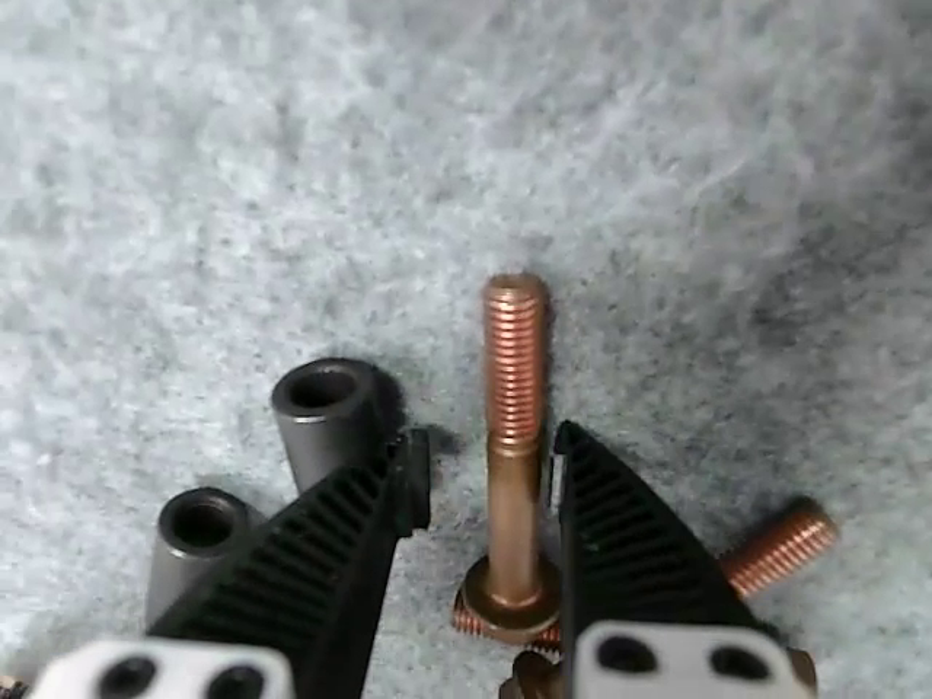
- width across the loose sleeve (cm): 2.3
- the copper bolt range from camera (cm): 11.6
